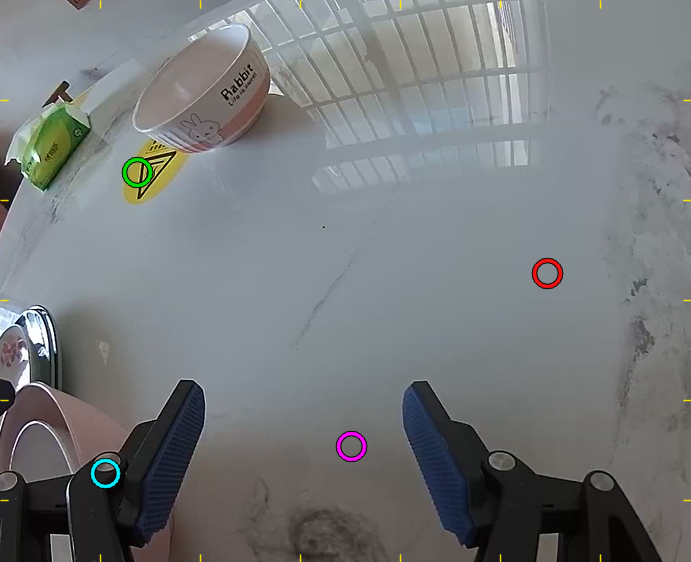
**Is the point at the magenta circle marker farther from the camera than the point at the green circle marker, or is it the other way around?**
the point at the green circle marker

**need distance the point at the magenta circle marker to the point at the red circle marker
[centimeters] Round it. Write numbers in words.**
twelve centimetres

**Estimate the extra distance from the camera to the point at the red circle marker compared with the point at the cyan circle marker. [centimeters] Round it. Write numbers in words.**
nine centimetres

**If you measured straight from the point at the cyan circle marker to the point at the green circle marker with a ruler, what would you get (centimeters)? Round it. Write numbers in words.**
thirty-three centimetres

